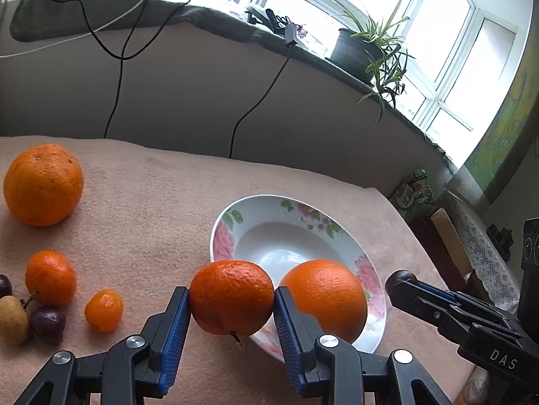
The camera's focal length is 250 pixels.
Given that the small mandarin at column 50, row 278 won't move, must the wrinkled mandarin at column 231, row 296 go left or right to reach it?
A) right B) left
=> B
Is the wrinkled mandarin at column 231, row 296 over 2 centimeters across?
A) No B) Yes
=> B
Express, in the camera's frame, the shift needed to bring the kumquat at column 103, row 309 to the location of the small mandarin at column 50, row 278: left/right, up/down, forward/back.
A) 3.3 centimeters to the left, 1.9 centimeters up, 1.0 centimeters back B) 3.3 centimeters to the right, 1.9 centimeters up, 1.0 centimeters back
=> A
